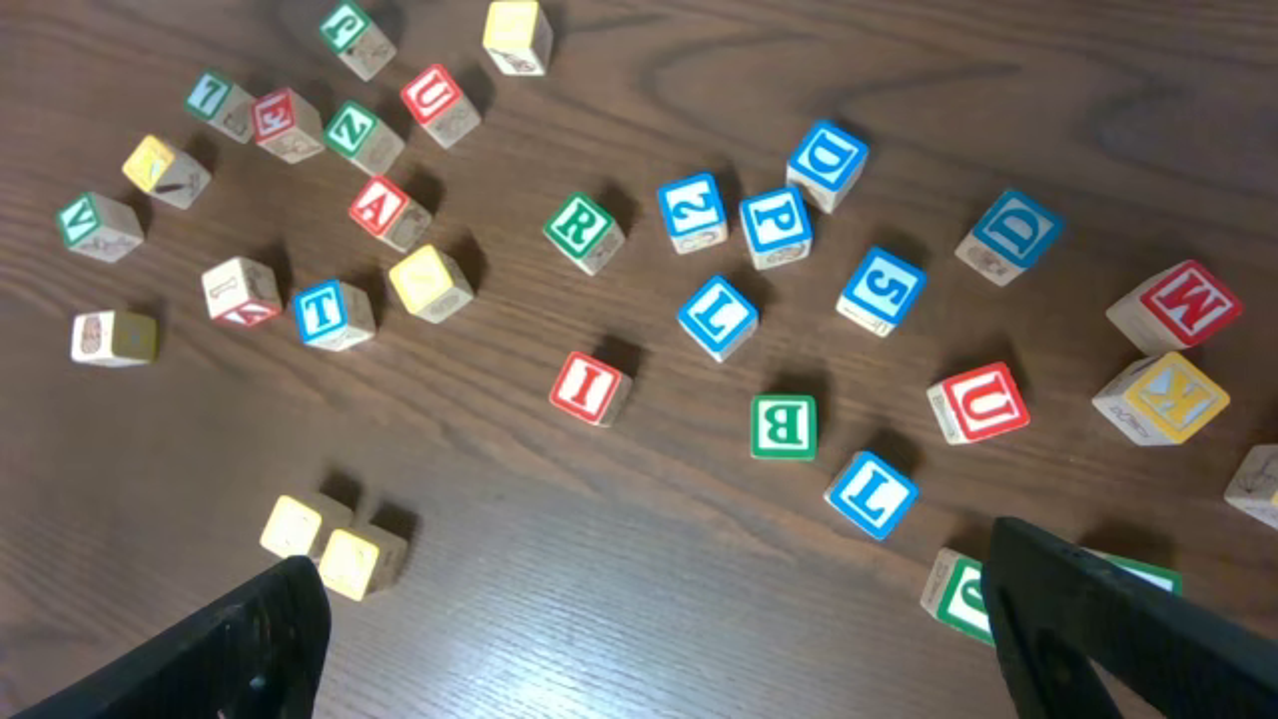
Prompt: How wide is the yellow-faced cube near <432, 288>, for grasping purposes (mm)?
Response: Approximately 35mm.

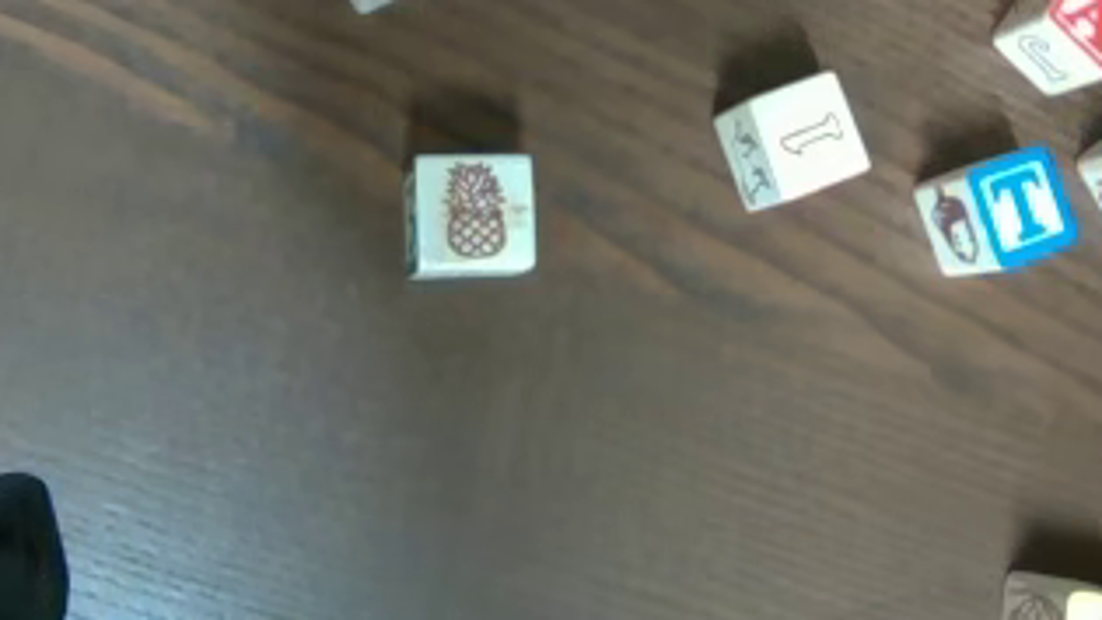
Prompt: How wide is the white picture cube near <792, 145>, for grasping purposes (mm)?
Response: Approximately 38mm.

